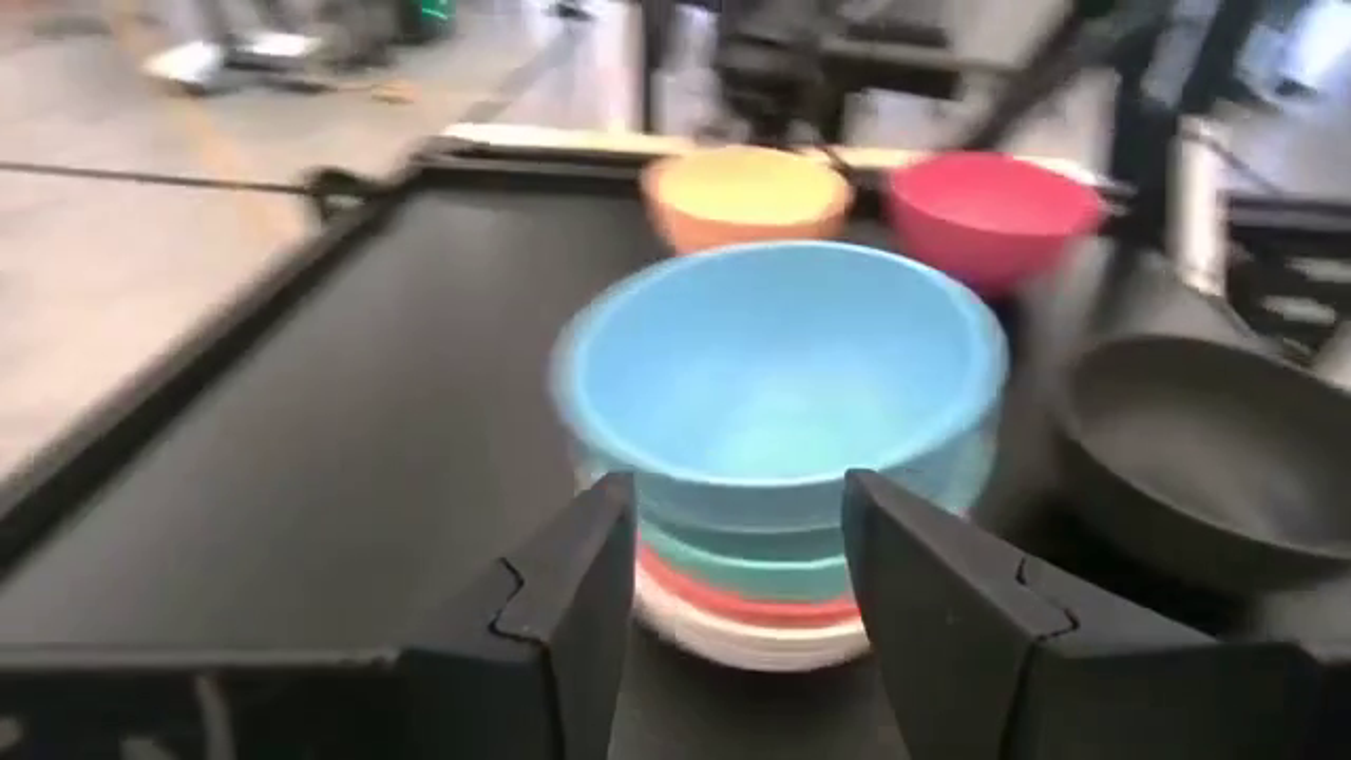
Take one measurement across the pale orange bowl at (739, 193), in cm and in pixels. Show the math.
Physical size ≈ 15.8 cm
Opposite edges: (649, 206), (848, 184)
Size in the image = √((848 − 649)² + (206 − 184)²) = 200 px
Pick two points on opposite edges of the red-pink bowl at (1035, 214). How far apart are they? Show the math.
Physical size ≈ 14.0 cm
Opposite edges: (892, 190), (1066, 248)
Size in the image = √((1066 − 892)² + (248 − 190)²) = 183 px
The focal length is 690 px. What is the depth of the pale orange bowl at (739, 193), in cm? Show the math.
Distance = focal length × physical size / size in the image = 690 × 15.8 / 200 = 54.5 cm
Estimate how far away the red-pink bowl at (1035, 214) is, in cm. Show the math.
Distance = focal length × physical size / size in the image = 690 × 14.0 / 183 = 52.8 cm
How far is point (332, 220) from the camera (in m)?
0.613
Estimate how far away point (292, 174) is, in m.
2.876
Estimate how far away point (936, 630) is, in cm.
7.6
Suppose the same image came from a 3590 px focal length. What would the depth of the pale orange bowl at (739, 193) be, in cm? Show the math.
Distance = focal length × physical size / size in the image = 3590 × 15.8 / 200 = 283.6 cm
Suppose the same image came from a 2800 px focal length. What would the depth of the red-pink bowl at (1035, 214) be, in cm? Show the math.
Distance = focal length × physical size / size in the image = 2800 × 14.0 / 183 = 214.2 cm
